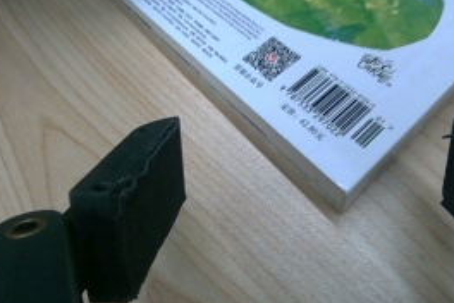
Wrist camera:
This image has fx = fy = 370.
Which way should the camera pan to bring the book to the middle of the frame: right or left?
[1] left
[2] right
2
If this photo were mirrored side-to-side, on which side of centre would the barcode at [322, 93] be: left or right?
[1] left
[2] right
1
